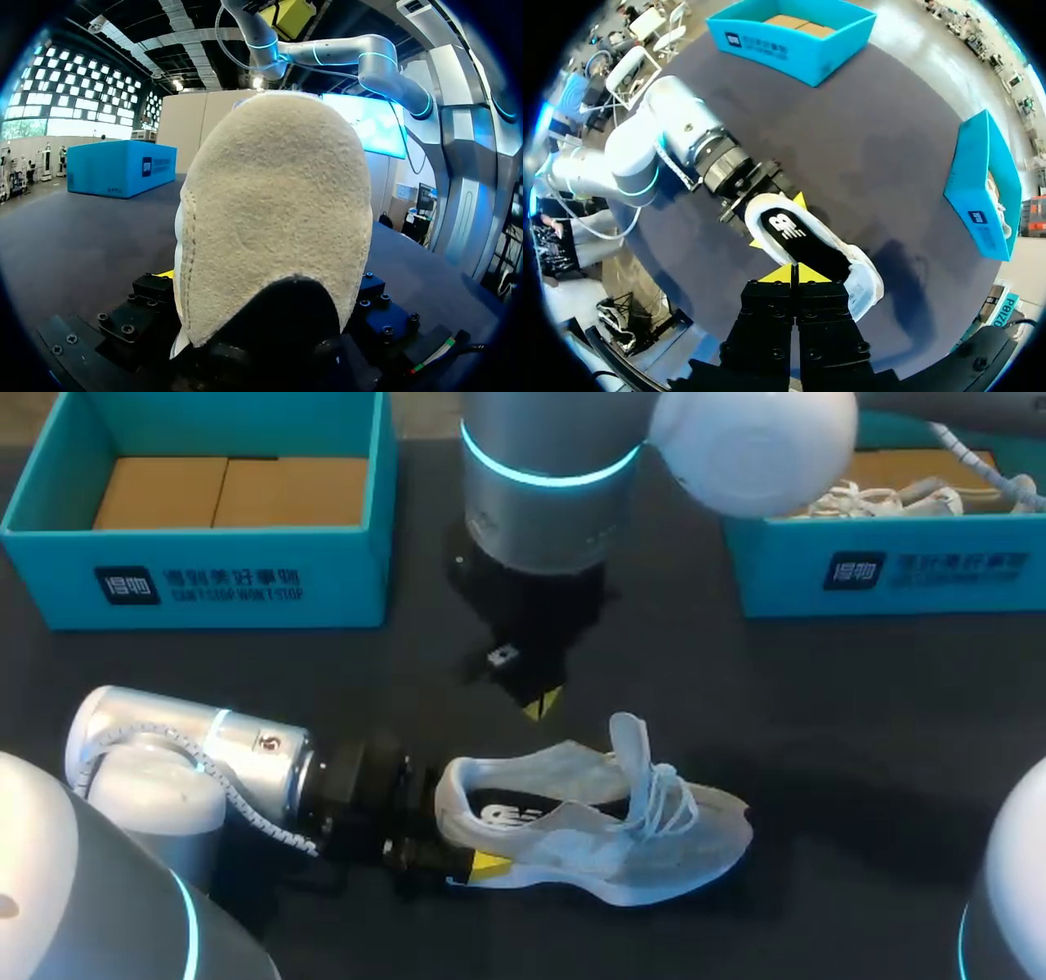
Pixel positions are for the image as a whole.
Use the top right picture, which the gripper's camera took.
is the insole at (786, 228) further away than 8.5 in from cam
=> Yes.
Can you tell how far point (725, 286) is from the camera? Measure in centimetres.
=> 31.1 cm.
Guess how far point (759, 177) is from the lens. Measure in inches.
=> 10.1 in.
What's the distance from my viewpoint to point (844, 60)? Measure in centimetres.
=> 32.5 cm.
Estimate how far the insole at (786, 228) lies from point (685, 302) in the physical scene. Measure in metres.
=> 0.334 m.
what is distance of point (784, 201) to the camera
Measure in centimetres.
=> 22.8 cm.
